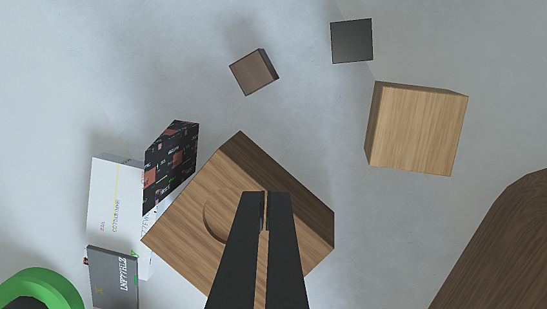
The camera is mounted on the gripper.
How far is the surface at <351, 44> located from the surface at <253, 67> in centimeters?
7
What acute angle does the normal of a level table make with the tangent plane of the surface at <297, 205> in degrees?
0
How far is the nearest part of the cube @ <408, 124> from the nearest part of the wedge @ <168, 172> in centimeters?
14
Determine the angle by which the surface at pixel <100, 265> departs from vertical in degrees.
74
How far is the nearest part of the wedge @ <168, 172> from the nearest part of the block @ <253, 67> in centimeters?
5
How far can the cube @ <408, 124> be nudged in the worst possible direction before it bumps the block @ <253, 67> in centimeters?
8
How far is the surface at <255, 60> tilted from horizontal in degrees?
0
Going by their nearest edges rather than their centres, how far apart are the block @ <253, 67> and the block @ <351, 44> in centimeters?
4
